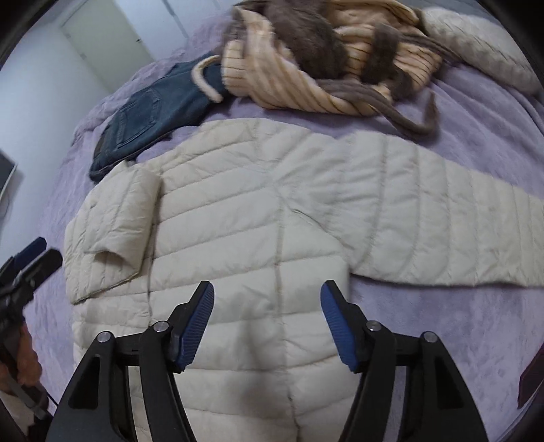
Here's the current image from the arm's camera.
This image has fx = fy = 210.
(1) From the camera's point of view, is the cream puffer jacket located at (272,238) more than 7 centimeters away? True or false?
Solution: true
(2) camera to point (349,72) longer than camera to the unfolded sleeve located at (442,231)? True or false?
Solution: true
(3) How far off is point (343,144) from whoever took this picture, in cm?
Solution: 20.4
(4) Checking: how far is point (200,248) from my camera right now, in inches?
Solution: 7.7
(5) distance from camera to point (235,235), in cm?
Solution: 19.1
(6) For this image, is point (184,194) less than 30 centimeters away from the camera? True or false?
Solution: true
